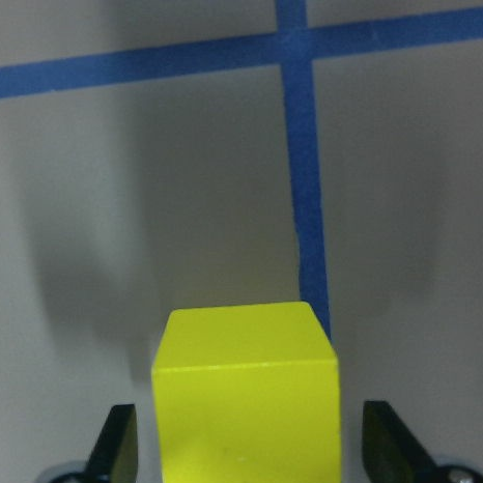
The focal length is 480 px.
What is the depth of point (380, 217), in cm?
16.8
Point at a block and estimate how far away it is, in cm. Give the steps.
Location: (246, 382)
Opposite edges: (155, 404), (337, 399)
Size in the image = sqrt((337 - 155)^2 + (404 - 399)^2) = 182 px
Real size: about 4.8 cm
Distance from the camera = focal length * real size / size in the image = 480 * 4.8 / 182 = 12.7 cm
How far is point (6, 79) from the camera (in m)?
0.160
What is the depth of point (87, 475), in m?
0.112
